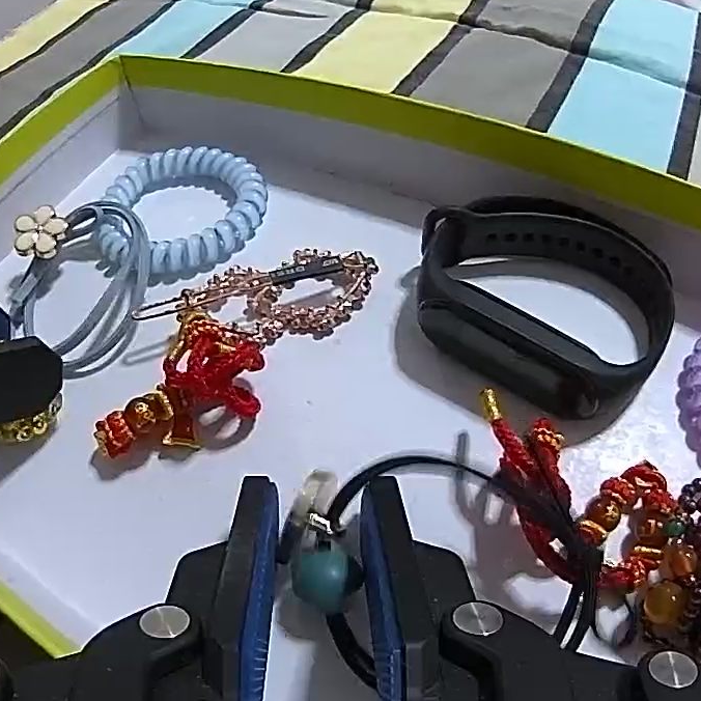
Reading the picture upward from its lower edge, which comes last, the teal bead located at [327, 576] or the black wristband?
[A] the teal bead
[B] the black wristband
[B] the black wristband
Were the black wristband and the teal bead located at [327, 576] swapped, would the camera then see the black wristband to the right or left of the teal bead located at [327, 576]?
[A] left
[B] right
[A] left
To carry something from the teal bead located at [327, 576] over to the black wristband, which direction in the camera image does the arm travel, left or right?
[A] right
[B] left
[A] right
